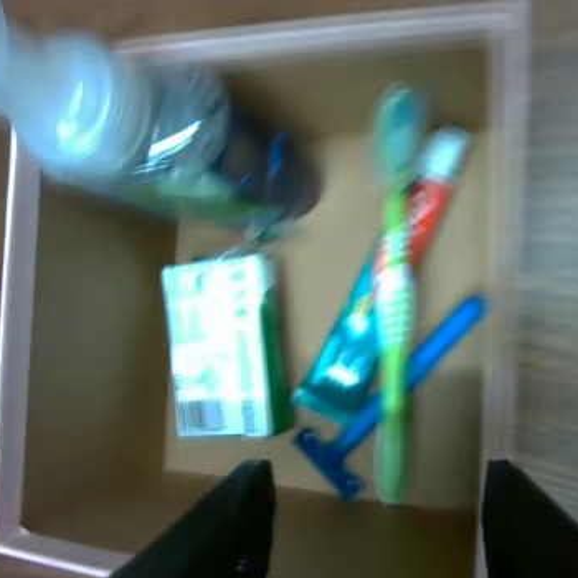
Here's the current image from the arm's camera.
- How far ahead, along the approach direction, is the green toothbrush at [400, 109] from the gripper fingers?
A: 0.388 m
B: 0.135 m
C: 0.229 m
- B: 0.135 m
- How far in front of the end effector tip, along its axis, is the toothpaste tube at [331, 393]?
A: 0.143 m
B: 1.065 m
C: 0.546 m
D: 0.280 m
- A: 0.143 m
- How big is the sideways gap from the hand to the toothpaste tube at [331, 393], and which way?
- Left: 0.019 m
- You're looking through the wrist camera. How would you move to aim straight at the bottle at [136, 132]?
A: right: 0.077 m, then down: 0.047 m
B: left: 0.077 m, then down: 0.047 m
C: left: 0.077 m, then up: 0.047 m
D: right: 0.077 m, then up: 0.047 m
- C: left: 0.077 m, then up: 0.047 m
- How far across, left or right, is the green toothbrush at [400, 109] from the jaws?
- Right: 0.011 m
- To point my fingers straight at the green toothbrush at [400, 109], up or down in my image?
A: down
B: up
- B: up
- How much reach is still needed along the approach axis to get level with the bottle at [136, 132]?
A: 0.110 m
B: 0.179 m
C: 0.068 m
- A: 0.110 m
